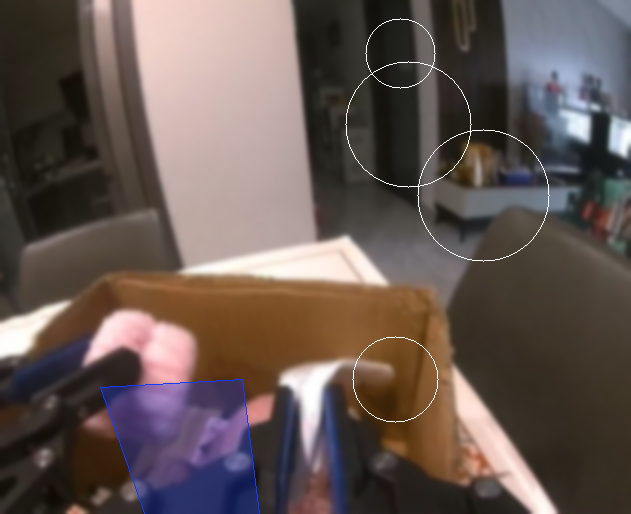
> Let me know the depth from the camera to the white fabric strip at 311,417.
Roughly 10.4 centimetres.
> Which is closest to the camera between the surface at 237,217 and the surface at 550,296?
That would be the surface at 550,296.
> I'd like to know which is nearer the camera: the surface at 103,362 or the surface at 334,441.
I'd say the surface at 334,441.
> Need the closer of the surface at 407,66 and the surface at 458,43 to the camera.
The surface at 458,43, I think.
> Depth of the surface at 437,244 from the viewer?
About 221.7 centimetres from the camera.
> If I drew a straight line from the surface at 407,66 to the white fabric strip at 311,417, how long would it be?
About 292.7 centimetres, straight-line.
